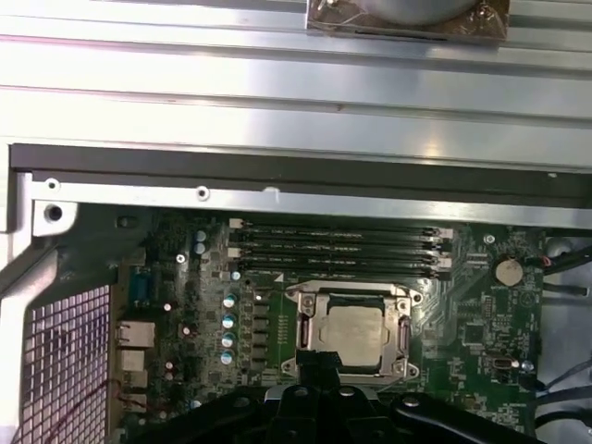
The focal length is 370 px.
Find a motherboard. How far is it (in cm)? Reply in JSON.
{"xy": [424, 307], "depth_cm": 27.6}
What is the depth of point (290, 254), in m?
0.272
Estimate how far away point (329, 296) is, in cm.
26.7
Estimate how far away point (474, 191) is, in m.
0.123
